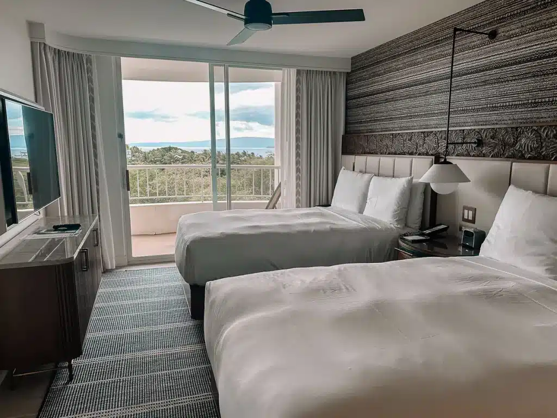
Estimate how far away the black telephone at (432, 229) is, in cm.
312.9
